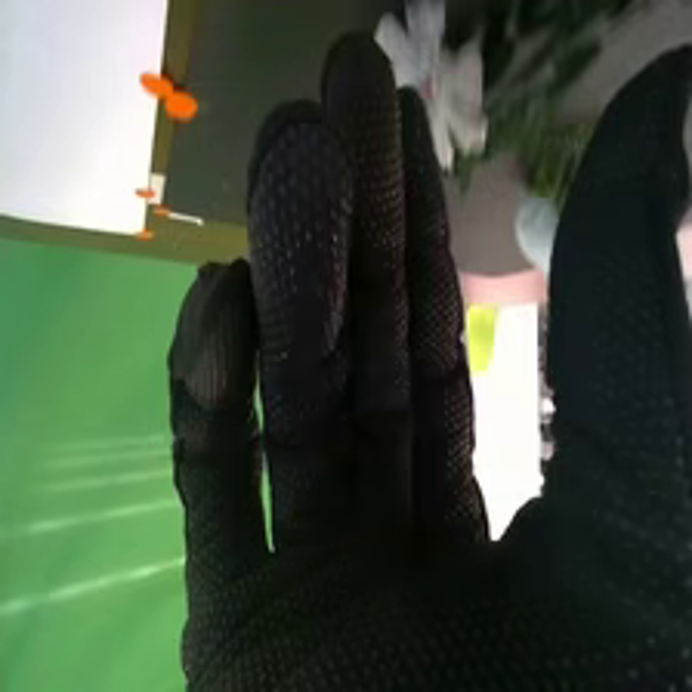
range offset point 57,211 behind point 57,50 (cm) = 13.2
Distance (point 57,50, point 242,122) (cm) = 7.4
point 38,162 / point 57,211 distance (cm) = 7.2
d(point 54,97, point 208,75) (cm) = 7.6
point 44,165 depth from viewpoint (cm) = 21.1
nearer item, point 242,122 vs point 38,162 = point 242,122
